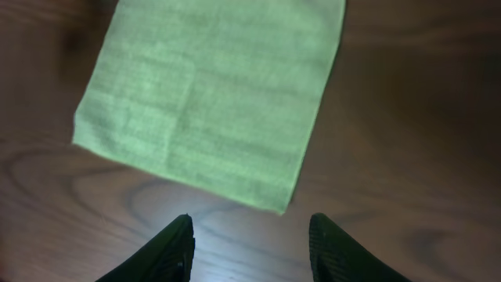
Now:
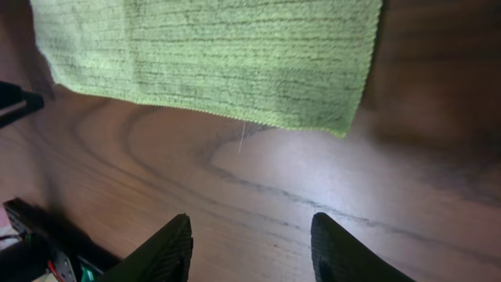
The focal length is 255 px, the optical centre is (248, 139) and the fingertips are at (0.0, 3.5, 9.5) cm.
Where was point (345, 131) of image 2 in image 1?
[283, 211]
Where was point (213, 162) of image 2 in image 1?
[202, 221]
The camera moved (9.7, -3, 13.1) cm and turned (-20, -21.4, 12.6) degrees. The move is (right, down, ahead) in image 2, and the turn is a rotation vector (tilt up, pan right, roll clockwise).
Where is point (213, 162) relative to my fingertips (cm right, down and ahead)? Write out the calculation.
Match in image 1: (202, 221)
Lens distortion: small
With the camera's turn undone = (202, 221) rotated by (20, 21.4, -12.6) degrees = (307, 127)
Shift in x = 307 - 213 = 94 px
Pixels from centre = 307 - 248 = 59 px
Depth = (focal length * move right - pixels from centre * move ahead) / shift = (255 * 9.7 - 59 * 13.1) / 94 = (2473.5 - 772.9) / 94 = 1700.6 / 94 = 18.1 cm
Right of the camera = (x - centre x) * depth / focal length = (213 - 248) * 18.1 / 255 = -2.5 cm
Down from the camera = (y - centre y) * depth / focal length = (162 - 139) * 18.1 / 255 = 1.6 cm
From the fingertips = (right, down, depth) - fingertips = (-2.5, 1.6, 18.1) - (0.0, 3.5, 9.5) = (-2.5, -1.9, 8.6) cm
Between the fingers? no
